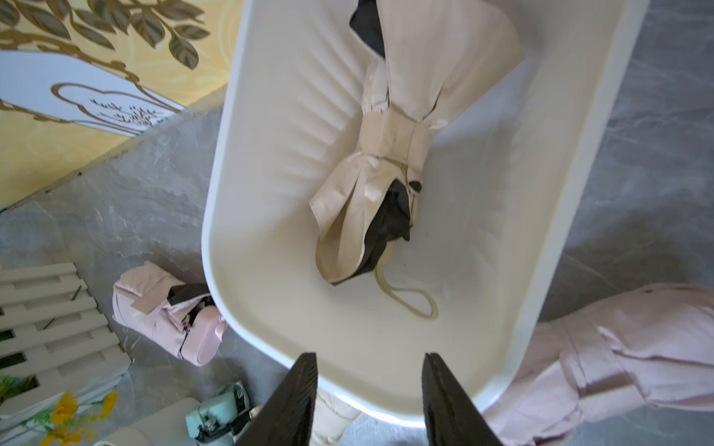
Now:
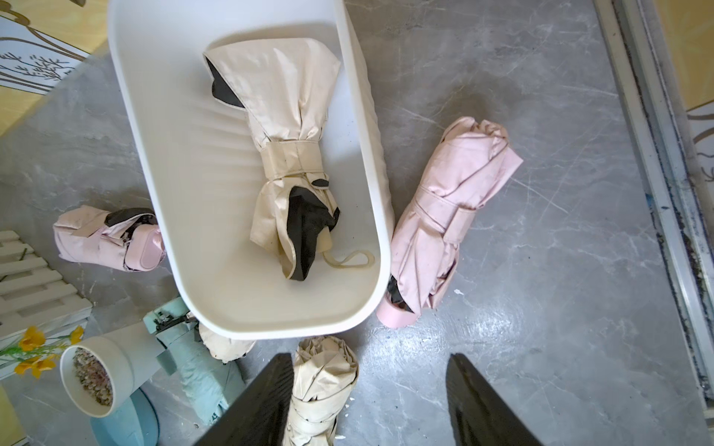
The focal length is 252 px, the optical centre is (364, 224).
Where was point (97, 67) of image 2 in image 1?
[190, 121]
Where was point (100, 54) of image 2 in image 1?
[195, 109]
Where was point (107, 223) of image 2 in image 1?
[170, 300]
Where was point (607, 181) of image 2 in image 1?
out of view
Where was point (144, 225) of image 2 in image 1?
[208, 309]
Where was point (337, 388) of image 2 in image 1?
out of view
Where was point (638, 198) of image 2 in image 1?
out of view
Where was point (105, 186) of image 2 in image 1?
[171, 243]
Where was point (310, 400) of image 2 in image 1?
out of view
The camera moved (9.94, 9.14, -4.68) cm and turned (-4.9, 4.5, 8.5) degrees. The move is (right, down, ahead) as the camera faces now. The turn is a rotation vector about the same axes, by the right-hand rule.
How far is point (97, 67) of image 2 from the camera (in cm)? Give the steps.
In image 1: (190, 121)
Lens distortion: small, but non-square pixels can throw off triangulation
Depth by eye ≈ 35.1 cm
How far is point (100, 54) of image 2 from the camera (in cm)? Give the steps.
In image 1: (195, 109)
Lens distortion: small, but non-square pixels can throw off triangulation
Depth by eye ≈ 34.8 cm
